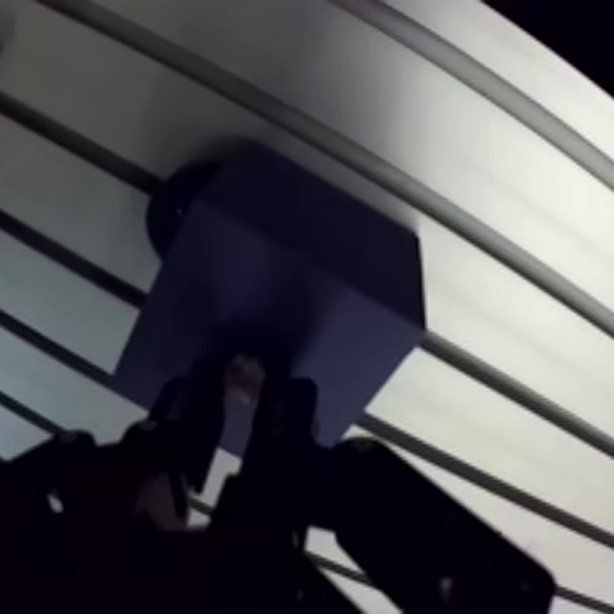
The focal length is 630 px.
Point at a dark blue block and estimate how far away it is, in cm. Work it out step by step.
Location: (288, 273)
Edges: (165, 260), (399, 362)
Size in the image = sqrt((399 - 165)^2 + (362 - 260)^2) = 255 px
Actual size: about 7.2 cm
Depth = focal length * actual size / size in the image = 630 * 7.2 / 255 = 17.8 cm
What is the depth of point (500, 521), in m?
0.312
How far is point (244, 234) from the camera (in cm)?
16.3
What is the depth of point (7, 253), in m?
0.251
